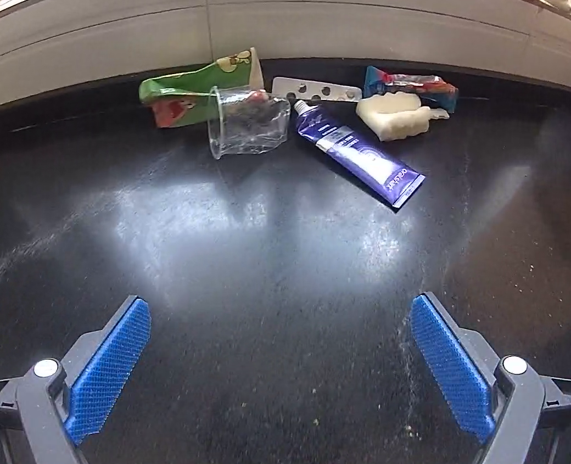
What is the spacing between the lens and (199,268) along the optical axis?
0.833ft

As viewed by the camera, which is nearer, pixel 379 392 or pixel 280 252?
pixel 379 392

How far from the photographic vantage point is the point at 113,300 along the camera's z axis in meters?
0.234

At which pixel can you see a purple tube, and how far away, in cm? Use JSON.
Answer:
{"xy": [353, 146], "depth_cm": 31.3}

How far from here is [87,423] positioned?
6.5 centimetres

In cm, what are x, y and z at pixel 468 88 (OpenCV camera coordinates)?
(26.3, -19.8, 39.6)

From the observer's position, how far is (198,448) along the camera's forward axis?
0.180m

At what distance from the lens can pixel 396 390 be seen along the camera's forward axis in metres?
0.206

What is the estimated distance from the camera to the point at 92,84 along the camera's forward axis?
0.336 m

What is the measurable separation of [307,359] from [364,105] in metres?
0.254

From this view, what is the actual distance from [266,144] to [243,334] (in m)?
0.180

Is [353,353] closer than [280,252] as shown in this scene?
Yes

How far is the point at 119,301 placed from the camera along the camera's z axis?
0.234m

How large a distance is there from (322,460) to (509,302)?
19.8cm

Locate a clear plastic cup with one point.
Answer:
(246, 122)

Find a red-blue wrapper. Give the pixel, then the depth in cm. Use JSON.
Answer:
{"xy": [413, 86], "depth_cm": 34.4}

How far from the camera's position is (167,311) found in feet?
0.766

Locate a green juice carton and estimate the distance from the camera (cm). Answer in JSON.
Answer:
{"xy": [199, 91], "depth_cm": 32.2}

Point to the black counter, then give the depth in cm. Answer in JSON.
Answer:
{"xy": [276, 265], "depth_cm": 25.9}

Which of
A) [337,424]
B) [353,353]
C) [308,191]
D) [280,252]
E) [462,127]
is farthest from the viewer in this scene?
[462,127]

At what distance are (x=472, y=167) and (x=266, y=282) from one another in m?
0.259

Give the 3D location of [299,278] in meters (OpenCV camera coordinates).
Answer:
(0.011, 0.035, 0.253)

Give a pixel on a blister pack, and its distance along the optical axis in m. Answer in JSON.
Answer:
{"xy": [317, 89], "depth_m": 0.373}
